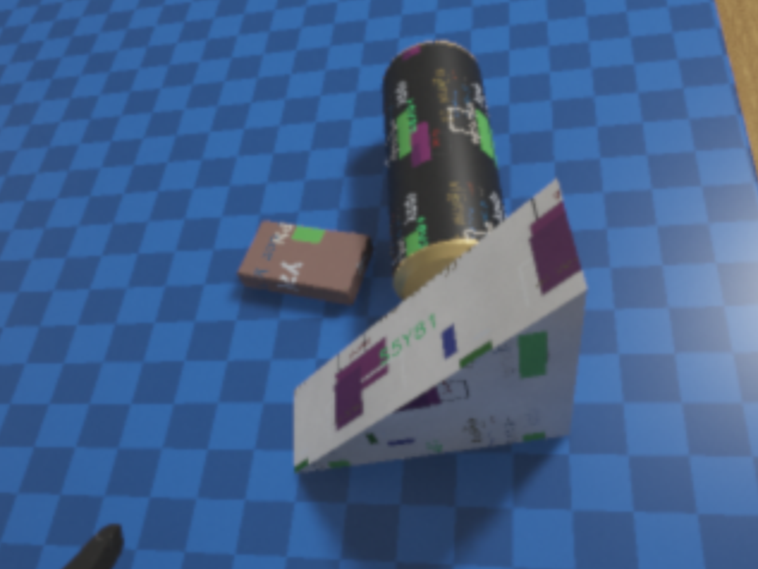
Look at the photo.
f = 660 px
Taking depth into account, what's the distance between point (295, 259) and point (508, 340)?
16 centimetres
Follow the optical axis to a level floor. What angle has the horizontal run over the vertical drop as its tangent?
36°
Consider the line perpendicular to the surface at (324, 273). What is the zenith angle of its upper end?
1°
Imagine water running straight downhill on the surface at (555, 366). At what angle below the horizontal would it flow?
90°
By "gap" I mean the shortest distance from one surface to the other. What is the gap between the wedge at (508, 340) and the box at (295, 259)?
4 centimetres
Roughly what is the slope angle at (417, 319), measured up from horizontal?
43°
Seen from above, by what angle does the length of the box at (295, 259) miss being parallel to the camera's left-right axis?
18°
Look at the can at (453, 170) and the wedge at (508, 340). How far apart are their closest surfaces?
2 centimetres
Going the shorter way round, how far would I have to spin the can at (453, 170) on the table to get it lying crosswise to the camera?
88°
